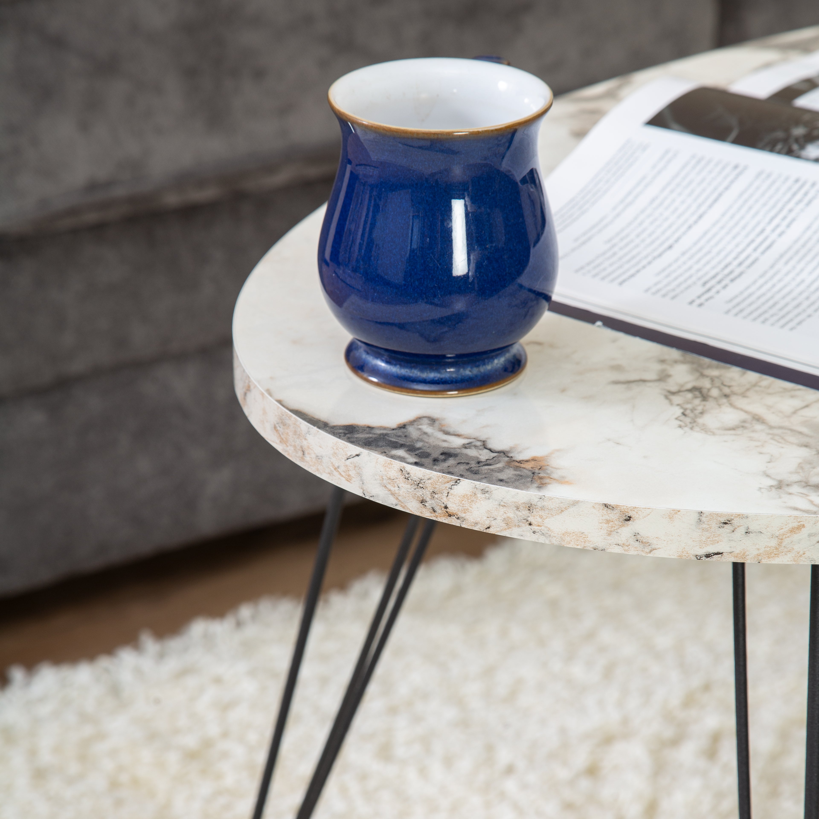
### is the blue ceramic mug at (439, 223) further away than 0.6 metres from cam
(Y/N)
N.

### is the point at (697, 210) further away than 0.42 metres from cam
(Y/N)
Y.

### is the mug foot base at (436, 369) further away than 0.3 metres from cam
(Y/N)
Y.

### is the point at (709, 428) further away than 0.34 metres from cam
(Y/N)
Y.

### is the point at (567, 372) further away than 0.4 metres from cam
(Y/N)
Y.

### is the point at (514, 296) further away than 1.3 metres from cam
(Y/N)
N.

